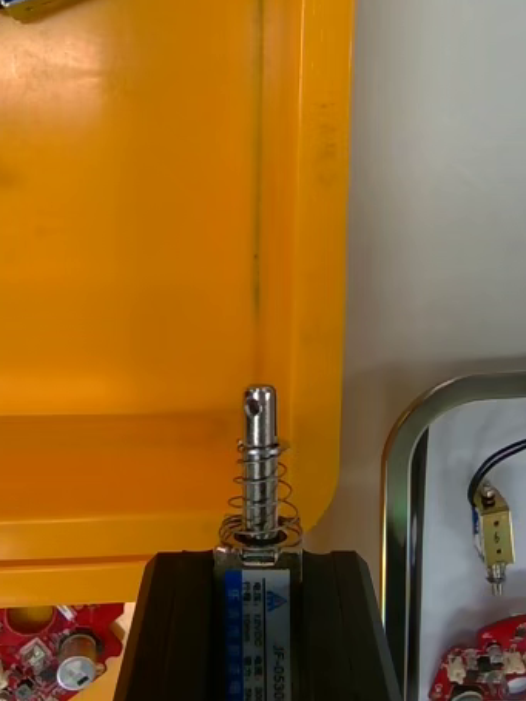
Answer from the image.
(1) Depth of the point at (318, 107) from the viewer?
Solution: 16.1 cm.
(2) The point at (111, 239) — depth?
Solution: 23.2 cm.
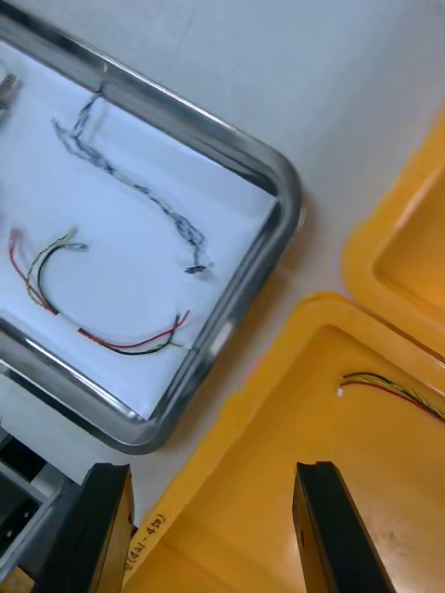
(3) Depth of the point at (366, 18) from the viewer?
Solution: 22.9 cm.
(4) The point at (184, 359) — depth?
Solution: 29.7 cm.
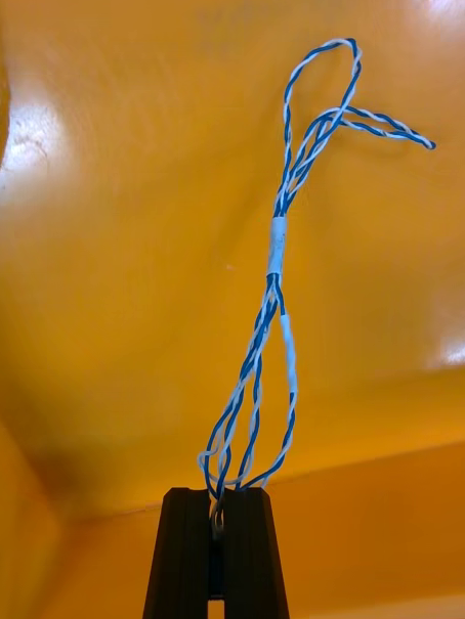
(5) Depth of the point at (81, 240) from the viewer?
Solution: 16.2 cm.
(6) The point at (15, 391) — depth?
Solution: 19.4 cm.
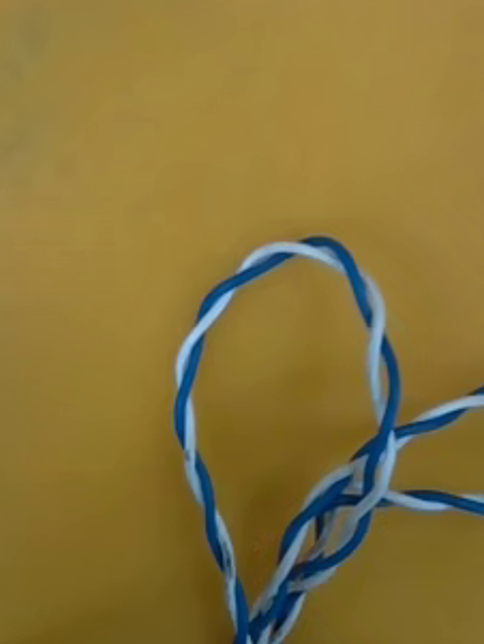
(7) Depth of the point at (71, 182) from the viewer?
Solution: 8.8 cm.
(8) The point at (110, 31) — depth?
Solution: 8.4 cm.
